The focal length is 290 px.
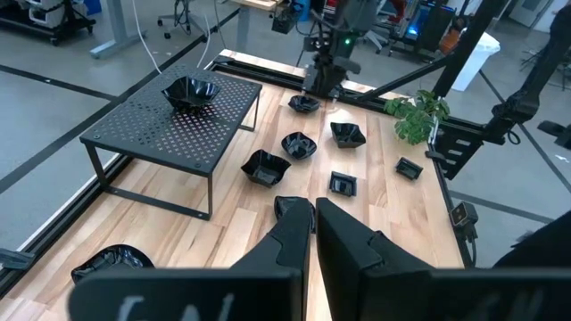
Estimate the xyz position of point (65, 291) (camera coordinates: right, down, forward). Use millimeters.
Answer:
(-315, 182, 405)

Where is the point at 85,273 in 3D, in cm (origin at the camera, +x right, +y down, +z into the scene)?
(-29.4, 16.0, 41.4)

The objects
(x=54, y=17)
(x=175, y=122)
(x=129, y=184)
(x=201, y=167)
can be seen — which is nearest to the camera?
(x=201, y=167)

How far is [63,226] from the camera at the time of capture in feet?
1.522

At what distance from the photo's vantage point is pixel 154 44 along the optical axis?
279.9 cm

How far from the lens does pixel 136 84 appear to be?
7.500ft

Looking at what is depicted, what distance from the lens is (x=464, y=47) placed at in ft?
2.597

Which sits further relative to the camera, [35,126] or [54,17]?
[54,17]

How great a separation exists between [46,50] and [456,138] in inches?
121.70

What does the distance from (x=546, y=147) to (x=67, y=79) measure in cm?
436.7

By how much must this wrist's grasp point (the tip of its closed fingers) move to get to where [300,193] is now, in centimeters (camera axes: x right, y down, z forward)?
(1.7, 4.6, 52.3)

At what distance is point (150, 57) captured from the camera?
2614mm

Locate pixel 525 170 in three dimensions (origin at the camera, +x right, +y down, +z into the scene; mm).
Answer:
(2073, 67, 2485)

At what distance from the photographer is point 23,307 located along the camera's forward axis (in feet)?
1.256

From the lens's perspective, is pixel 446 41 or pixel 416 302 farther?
pixel 446 41

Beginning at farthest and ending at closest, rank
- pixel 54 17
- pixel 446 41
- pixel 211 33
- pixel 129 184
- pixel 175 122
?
1. pixel 446 41
2. pixel 211 33
3. pixel 54 17
4. pixel 129 184
5. pixel 175 122

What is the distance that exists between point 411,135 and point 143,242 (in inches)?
27.46

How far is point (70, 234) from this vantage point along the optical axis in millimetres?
466

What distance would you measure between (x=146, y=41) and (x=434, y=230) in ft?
10.103

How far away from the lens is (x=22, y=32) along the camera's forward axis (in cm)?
253.1

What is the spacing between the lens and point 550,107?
3496mm

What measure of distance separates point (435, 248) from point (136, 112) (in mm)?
637

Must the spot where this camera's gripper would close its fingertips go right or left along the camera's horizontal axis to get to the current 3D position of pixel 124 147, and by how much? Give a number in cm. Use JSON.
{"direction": "left", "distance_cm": 26.6}

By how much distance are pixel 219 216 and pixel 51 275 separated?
0.852ft

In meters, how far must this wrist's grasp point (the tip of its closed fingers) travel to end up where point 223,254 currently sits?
0.425

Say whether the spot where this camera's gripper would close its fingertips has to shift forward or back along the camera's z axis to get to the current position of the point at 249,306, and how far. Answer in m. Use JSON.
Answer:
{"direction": "back", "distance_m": 0.074}

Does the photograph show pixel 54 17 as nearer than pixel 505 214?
No
